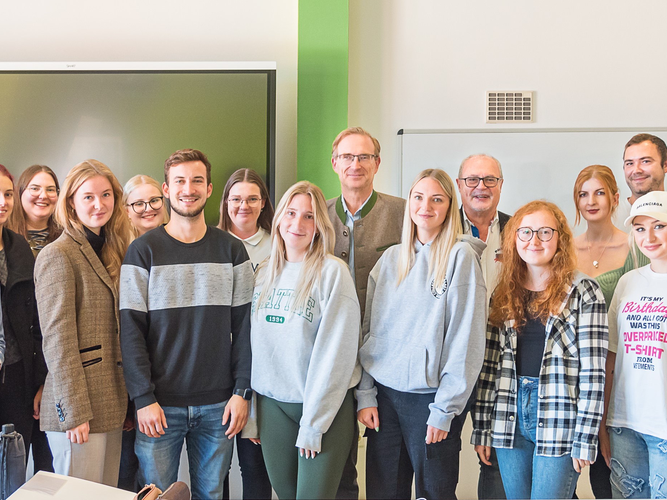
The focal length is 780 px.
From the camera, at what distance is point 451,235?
2.55 metres

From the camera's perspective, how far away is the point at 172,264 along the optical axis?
2.60 metres

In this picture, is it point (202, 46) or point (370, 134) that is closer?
point (370, 134)

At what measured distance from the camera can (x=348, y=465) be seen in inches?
107

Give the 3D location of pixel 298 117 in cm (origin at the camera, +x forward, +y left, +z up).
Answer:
(423, 19, 71)

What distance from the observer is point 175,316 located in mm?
2574

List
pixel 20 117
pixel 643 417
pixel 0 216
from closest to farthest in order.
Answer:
pixel 643 417 < pixel 0 216 < pixel 20 117

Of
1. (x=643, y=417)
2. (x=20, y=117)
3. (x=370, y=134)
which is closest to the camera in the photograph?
(x=643, y=417)

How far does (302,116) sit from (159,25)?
0.95 m

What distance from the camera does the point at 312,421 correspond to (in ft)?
8.11

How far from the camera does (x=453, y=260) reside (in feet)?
8.30

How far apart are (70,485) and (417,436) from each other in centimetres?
114

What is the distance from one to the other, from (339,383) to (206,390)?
459 mm

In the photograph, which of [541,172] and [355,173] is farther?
[541,172]

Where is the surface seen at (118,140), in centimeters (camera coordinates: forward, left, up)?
(415, 115, 58)

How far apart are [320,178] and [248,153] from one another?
0.40 meters

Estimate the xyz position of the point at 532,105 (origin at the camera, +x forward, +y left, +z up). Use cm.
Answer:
(435, -109, 79)

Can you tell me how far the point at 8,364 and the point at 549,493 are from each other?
75.8 inches

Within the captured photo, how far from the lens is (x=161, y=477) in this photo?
258cm

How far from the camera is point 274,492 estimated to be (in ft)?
9.30

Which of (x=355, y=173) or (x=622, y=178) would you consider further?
(x=622, y=178)

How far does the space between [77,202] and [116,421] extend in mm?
779

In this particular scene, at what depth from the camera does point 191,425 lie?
8.56 feet
